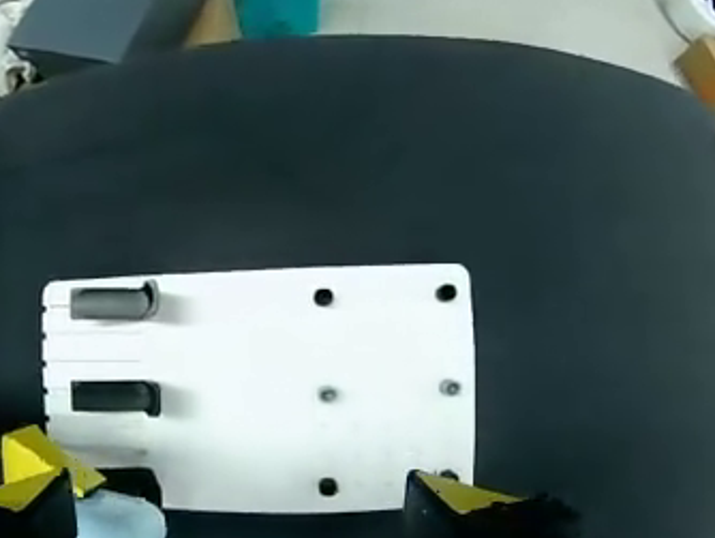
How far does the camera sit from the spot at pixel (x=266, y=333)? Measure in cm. 28
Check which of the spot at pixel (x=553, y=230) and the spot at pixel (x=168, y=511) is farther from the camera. spot at pixel (x=553, y=230)
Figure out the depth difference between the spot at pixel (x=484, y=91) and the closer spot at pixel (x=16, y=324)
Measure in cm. 7
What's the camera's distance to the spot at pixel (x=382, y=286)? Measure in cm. 29
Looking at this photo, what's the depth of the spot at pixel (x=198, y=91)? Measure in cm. 31
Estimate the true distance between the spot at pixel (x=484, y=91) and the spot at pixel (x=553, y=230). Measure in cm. 12
